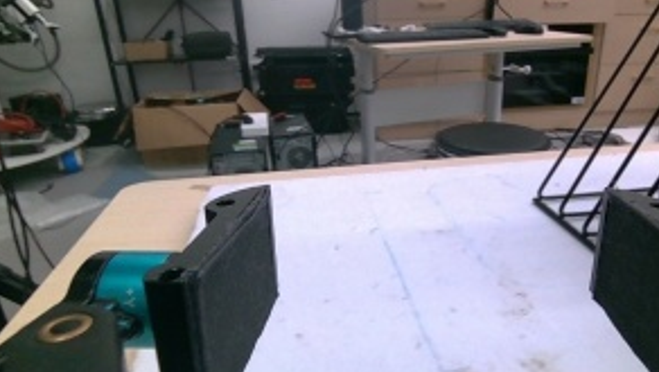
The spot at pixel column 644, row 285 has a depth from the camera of 81 millimetres.
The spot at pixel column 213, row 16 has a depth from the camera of 3075 millimetres.
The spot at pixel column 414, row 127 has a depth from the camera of 2742 millimetres.
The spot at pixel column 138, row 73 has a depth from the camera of 3125 millimetres.
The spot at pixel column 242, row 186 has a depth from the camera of 487 millimetres.
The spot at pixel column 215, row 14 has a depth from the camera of 3068 millimetres.
